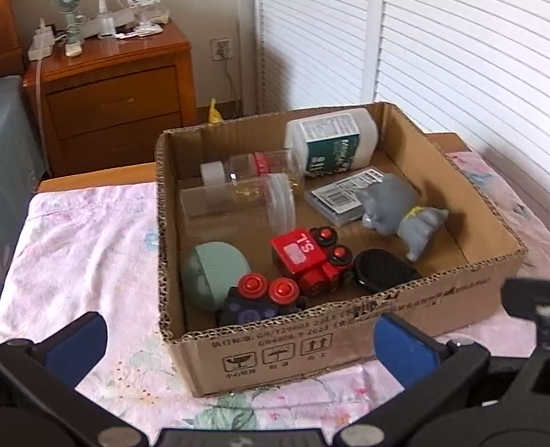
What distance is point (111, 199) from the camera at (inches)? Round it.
17
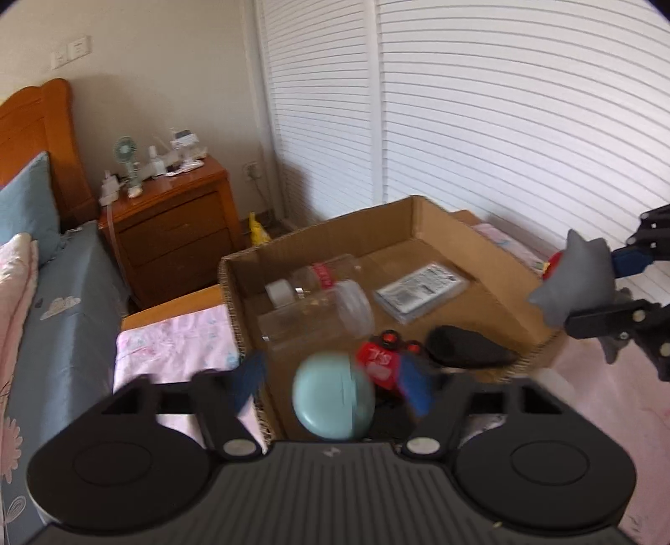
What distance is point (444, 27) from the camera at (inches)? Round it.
16
